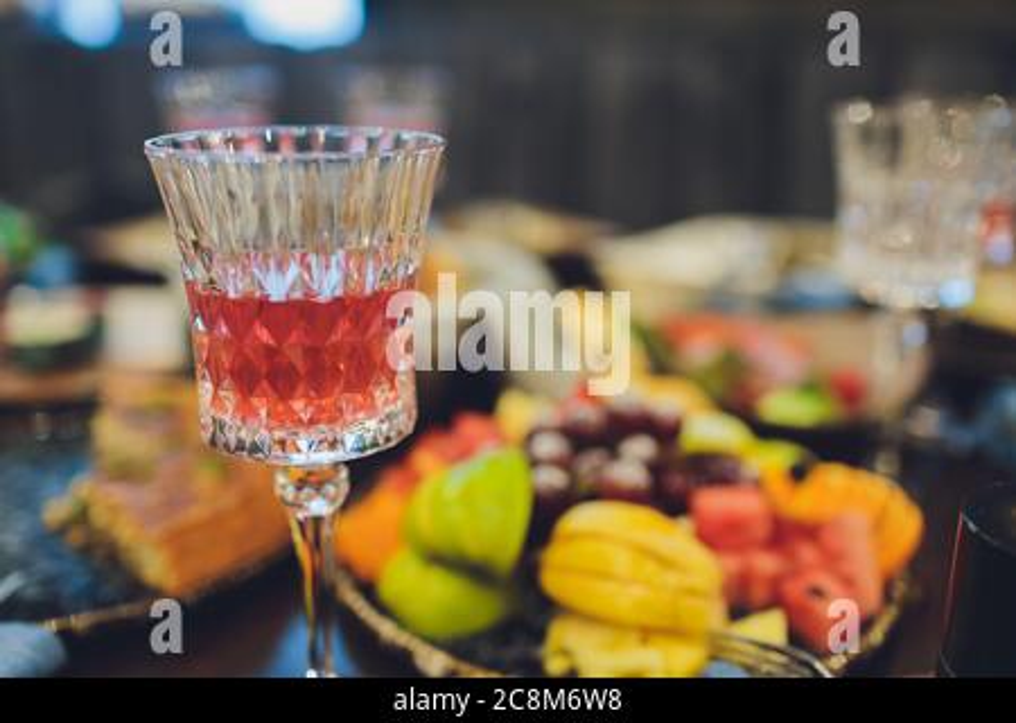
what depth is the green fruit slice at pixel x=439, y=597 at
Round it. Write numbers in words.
sixty-one centimetres
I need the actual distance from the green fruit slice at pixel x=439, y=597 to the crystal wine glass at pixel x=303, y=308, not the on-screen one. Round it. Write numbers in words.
thirteen centimetres
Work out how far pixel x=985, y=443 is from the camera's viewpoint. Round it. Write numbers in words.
eighty-one centimetres
